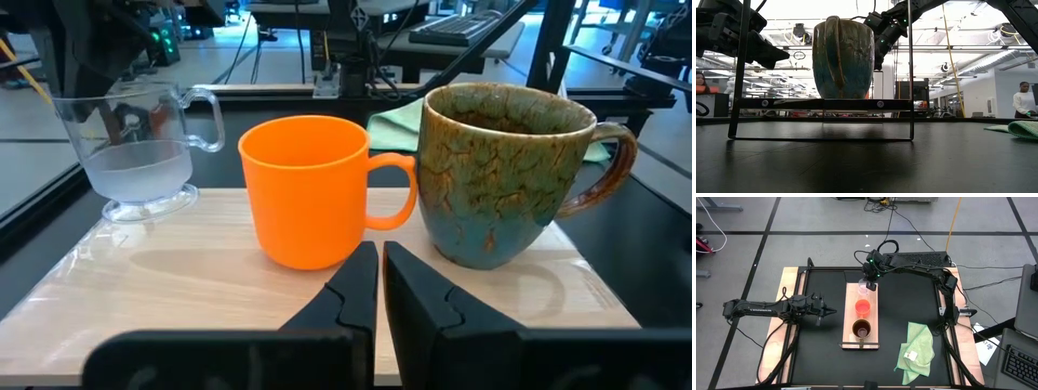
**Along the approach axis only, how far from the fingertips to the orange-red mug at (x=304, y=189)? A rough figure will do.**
Around 9 cm.

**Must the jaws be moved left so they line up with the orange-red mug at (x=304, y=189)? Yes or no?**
Yes.

